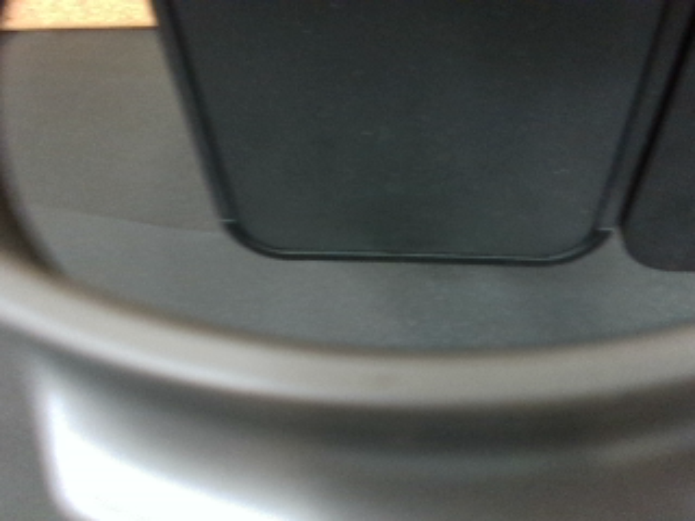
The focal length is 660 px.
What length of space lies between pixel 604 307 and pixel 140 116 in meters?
0.307

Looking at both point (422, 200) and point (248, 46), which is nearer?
point (248, 46)

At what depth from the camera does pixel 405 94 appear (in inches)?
6.61

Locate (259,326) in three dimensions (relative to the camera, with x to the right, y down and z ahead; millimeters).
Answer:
(-48, 33, 324)

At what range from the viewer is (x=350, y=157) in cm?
18.5

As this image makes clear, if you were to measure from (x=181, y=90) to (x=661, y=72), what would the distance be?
11.8cm

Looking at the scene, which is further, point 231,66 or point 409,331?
point 409,331

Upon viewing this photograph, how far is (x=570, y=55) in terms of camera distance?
15.6cm

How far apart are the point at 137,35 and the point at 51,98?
89 millimetres

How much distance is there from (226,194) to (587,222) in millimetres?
108

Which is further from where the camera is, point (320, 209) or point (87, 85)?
point (87, 85)

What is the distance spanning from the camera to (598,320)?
314 mm

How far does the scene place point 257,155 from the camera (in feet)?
0.612

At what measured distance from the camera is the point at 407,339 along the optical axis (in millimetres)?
304

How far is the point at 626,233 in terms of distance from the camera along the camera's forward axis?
200mm

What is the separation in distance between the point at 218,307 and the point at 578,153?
8.29 inches

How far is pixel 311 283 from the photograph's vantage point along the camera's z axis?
1.099 ft

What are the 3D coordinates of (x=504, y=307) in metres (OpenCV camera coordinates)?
(0.069, 0.023, 0.315)

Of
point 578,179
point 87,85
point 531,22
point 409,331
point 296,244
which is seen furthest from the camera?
point 87,85

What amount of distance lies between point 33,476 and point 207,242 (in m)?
0.142

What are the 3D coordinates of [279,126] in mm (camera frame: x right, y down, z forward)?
(-21, -36, 178)

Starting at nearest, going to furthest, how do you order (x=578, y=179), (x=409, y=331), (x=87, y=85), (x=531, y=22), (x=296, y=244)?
(x=531, y=22)
(x=578, y=179)
(x=296, y=244)
(x=409, y=331)
(x=87, y=85)

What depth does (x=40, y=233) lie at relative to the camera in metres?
0.366
